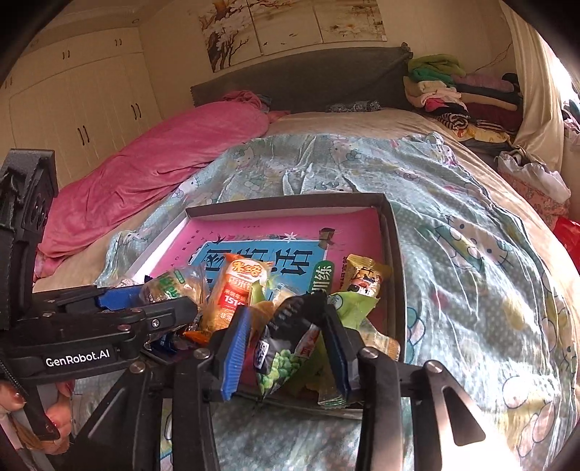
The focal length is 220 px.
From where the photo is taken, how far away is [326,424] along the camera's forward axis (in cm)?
11.1

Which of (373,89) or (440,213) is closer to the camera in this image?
(440,213)

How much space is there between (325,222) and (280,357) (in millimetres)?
185

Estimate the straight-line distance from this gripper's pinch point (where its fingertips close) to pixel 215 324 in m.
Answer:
0.058

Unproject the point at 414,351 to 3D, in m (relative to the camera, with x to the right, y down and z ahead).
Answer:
(0.091, 0.071, 0.131)

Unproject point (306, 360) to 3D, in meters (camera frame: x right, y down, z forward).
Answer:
(0.011, 0.060, 0.114)

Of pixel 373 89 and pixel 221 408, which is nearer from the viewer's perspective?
pixel 221 408

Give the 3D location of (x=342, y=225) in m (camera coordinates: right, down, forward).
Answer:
(0.063, -0.032, 0.249)

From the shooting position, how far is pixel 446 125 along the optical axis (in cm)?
92.3

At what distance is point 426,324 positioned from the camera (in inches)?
5.58

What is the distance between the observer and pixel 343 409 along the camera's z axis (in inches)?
3.67

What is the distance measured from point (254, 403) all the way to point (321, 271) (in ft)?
0.425

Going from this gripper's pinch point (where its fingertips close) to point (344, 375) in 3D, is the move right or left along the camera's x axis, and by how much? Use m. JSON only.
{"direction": "right", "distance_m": 0.020}

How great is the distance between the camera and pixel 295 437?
0.109m

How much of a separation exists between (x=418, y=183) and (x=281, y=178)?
25.7 centimetres

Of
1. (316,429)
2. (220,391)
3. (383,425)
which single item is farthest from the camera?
(316,429)

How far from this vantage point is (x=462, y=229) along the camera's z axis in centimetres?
20.4

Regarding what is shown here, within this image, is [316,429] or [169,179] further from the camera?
[169,179]

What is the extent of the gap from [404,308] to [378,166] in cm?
35.8

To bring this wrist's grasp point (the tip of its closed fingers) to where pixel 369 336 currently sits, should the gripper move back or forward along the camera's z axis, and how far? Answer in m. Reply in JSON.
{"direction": "back", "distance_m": 0.024}

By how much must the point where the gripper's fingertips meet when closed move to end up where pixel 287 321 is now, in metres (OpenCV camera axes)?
(-0.001, 0.000, -0.013)

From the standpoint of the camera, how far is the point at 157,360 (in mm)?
139

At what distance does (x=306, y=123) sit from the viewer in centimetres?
98.2

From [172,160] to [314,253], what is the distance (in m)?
0.641

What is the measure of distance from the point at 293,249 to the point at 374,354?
6.79 inches

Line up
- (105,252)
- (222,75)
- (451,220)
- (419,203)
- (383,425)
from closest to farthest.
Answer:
(383,425), (451,220), (419,203), (105,252), (222,75)

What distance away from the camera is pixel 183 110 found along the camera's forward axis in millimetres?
2040
